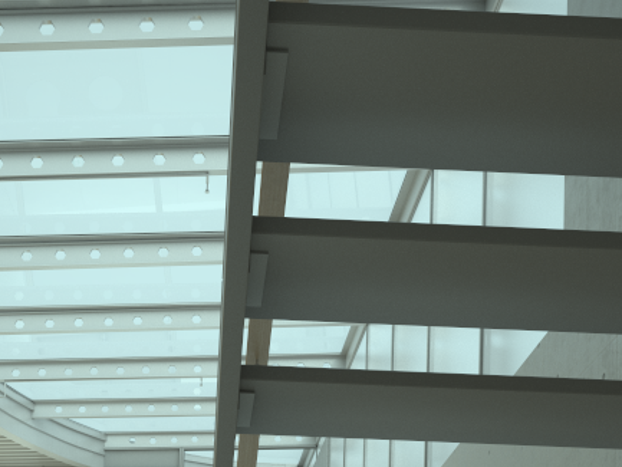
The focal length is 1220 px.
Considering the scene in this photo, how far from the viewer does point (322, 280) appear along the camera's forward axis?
3.02m

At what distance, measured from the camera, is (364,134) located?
9.04 ft

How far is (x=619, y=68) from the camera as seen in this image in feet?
8.36

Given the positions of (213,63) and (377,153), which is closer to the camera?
(377,153)

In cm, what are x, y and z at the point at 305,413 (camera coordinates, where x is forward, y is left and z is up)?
(341, 1, -46)

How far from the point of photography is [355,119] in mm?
2708

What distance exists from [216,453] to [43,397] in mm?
12930

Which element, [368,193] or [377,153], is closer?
[377,153]

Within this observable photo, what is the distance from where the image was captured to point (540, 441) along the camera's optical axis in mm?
3628

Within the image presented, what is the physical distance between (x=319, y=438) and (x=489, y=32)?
15.3m

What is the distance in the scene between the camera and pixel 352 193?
1087 centimetres

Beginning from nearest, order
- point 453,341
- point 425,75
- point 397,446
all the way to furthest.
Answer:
point 425,75
point 453,341
point 397,446

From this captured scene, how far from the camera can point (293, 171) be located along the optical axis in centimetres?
993

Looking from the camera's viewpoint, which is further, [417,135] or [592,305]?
[592,305]

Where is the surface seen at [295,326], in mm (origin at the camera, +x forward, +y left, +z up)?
(13093, 151, -900)

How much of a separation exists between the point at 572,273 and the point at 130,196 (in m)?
7.94

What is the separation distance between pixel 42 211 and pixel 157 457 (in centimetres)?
747

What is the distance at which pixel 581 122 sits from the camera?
107 inches

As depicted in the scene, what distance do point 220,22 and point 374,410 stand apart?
525 cm

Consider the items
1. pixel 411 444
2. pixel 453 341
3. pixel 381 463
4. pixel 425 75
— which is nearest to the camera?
pixel 425 75

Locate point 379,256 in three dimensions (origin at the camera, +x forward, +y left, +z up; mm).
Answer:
(2894, -153, -51)

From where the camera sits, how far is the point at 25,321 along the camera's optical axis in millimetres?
12809

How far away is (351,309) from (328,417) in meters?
0.41
